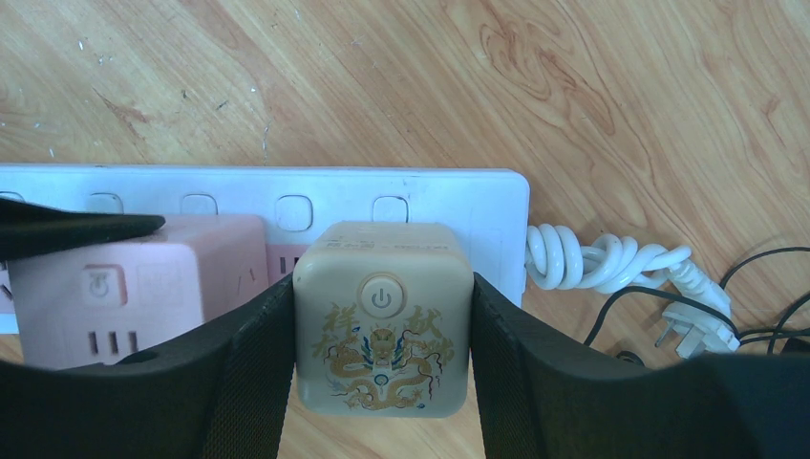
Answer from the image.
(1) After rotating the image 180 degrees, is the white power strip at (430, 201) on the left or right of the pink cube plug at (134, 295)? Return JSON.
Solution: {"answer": "left"}
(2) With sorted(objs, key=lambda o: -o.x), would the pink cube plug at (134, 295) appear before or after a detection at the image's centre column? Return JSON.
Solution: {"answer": "after"}
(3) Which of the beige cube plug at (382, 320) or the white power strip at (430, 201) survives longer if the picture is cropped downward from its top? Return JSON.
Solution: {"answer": "the beige cube plug"}
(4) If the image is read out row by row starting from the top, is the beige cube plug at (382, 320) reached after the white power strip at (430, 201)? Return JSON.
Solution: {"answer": "yes"}
